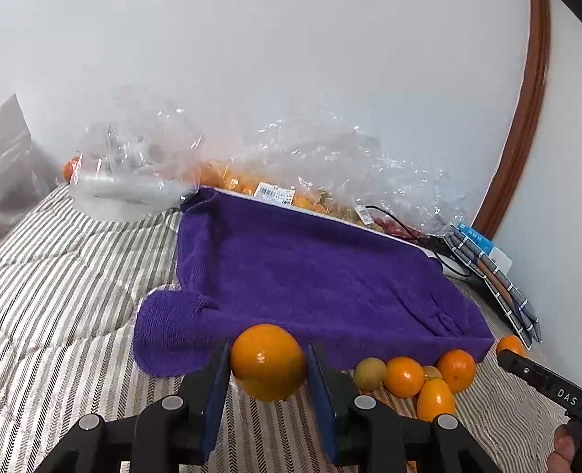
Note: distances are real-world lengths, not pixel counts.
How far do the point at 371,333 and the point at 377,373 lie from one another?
0.030 m

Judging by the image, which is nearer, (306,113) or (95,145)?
(95,145)

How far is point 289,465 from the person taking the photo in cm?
11.7

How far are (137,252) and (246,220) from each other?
137mm

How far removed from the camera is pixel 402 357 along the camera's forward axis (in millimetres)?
195

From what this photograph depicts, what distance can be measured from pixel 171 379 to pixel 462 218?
71.7 cm

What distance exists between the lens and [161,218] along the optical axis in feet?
1.021

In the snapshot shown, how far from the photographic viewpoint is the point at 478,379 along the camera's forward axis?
0.788 feet

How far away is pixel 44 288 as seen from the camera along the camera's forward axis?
0.510ft

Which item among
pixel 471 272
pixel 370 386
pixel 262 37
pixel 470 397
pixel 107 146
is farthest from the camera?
pixel 471 272

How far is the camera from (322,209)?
0.439 meters

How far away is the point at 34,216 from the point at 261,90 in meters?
0.394

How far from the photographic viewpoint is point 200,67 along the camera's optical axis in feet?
1.291

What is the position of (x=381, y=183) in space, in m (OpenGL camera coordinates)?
(0.174, 0.105, -0.517)

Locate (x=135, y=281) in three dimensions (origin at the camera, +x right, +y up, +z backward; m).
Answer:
(-0.128, -0.034, -0.205)

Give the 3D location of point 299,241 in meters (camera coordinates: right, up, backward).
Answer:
(0.011, -0.007, -0.356)

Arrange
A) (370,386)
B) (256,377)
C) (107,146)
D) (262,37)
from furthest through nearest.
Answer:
(262,37)
(107,146)
(370,386)
(256,377)

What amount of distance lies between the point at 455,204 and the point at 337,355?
1.927ft

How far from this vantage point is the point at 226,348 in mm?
107

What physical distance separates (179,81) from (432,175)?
51.0cm

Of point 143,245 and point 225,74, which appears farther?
point 225,74

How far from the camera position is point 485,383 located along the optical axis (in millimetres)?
235
